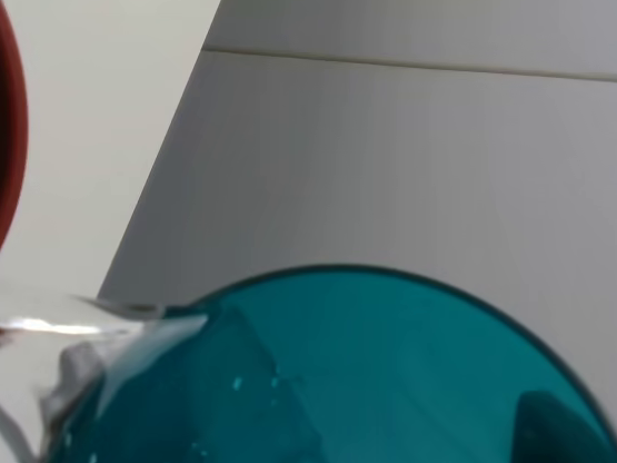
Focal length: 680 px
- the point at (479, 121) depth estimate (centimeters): 36.8
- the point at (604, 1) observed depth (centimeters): 37.4
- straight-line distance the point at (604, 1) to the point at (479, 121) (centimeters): 9.7
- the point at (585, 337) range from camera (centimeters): 31.5
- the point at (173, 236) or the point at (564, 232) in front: point at (564, 232)
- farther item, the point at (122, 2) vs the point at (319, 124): point at (319, 124)
